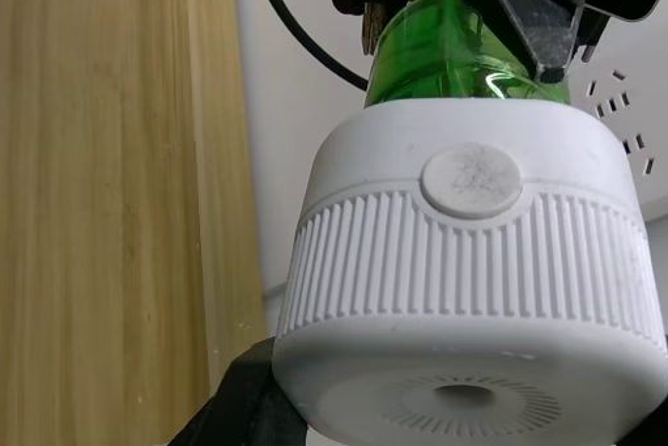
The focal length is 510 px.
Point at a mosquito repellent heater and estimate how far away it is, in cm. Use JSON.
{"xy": [471, 314], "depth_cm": 6.0}
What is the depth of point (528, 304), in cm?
6.0
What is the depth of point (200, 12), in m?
0.443
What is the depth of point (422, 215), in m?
0.066
